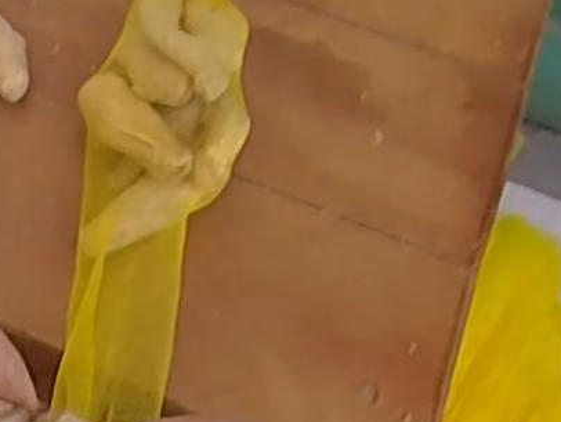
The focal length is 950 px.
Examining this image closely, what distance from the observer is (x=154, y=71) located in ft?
1.412

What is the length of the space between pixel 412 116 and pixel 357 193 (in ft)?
0.188

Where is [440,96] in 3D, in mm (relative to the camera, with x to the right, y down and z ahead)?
(82, -60, 505)

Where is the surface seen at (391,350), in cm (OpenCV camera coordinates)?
(4.8, 6.1, 43.4)

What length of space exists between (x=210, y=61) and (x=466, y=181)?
142mm

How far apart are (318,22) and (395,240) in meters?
0.131

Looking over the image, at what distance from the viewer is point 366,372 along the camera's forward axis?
0.427 metres

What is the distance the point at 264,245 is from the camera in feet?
1.458

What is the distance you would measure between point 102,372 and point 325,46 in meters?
0.221

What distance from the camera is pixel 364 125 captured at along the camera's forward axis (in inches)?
19.24

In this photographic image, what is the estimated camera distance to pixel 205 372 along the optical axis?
409mm

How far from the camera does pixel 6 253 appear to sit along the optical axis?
0.429 metres

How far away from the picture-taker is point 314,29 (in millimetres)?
512

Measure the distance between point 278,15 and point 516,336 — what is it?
0.431 metres

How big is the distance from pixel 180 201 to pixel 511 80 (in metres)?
0.204

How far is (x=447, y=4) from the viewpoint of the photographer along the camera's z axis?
1.753 ft

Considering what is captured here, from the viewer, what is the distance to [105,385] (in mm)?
380

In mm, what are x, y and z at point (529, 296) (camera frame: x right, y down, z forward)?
(210, 72, 857)

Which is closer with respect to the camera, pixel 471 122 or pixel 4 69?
pixel 4 69
